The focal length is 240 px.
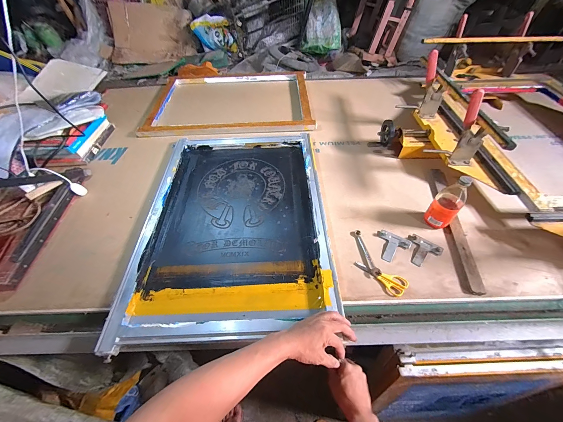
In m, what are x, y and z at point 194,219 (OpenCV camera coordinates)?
(-0.272, 0.026, 0.757)

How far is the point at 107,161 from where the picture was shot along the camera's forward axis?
3.216ft

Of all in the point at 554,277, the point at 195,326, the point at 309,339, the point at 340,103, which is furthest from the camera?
the point at 340,103

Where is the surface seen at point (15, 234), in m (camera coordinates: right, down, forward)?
(-0.784, 0.069, 0.712)

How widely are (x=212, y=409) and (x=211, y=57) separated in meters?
2.43

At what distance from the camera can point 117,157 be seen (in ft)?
3.29

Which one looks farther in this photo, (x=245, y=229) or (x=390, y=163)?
(x=390, y=163)

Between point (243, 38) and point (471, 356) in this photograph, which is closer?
point (471, 356)

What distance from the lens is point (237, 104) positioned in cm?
133.3

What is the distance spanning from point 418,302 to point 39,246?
1055mm

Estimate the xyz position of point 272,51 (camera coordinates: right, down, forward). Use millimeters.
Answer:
(-70, -1274, 1928)

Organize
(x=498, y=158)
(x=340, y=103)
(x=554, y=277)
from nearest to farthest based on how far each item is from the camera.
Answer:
(x=554, y=277), (x=498, y=158), (x=340, y=103)

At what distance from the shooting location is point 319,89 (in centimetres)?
126.5

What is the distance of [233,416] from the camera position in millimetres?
1174

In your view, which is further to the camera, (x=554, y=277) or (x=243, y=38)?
(x=243, y=38)

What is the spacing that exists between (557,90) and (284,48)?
187.4 centimetres

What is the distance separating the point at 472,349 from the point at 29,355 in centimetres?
114.5

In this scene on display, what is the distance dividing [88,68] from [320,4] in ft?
6.07

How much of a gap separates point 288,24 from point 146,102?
165.2 cm

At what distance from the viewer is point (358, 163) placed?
2.950ft

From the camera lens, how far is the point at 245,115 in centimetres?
131.1

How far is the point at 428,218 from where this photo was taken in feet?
2.30

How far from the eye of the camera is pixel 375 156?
3.014 feet
